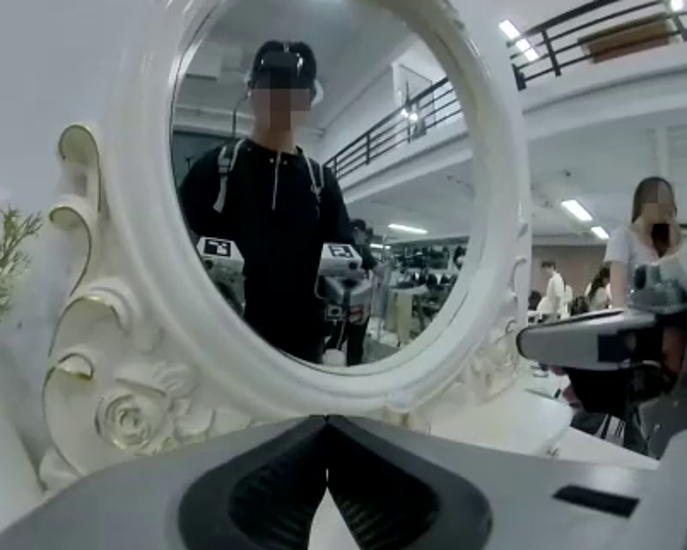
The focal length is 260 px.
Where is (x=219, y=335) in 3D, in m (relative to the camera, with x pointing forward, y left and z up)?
(0.184, 0.096, -0.047)

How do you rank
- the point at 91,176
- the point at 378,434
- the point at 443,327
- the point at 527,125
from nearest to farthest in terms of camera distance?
the point at 378,434 → the point at 91,176 → the point at 443,327 → the point at 527,125

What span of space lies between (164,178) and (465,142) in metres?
3.48

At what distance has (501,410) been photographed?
0.38 meters

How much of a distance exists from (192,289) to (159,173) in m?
0.09

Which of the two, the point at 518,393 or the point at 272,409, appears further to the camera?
the point at 518,393

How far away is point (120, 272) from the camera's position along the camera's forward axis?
0.15 meters

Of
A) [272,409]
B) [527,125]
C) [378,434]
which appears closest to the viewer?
[378,434]

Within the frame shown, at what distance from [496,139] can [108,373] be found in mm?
608

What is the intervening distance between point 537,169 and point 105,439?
13.047 ft

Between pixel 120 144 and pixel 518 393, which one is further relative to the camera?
pixel 518 393

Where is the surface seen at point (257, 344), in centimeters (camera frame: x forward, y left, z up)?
(20.3, 7.2, -5.8)

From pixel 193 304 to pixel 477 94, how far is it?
0.53 metres

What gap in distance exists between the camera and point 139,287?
15.6cm

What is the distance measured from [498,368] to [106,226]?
1.795ft

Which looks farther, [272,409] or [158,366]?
[272,409]

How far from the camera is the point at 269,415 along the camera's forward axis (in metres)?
0.21

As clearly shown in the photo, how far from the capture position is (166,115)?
0.17 m

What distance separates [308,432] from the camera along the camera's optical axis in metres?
0.09

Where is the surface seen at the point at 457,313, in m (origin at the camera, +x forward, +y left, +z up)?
(0.372, -0.171, -0.056)

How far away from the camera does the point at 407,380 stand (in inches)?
11.46

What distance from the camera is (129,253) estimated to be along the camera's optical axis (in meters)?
0.15

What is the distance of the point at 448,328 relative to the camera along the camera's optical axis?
36.0 cm
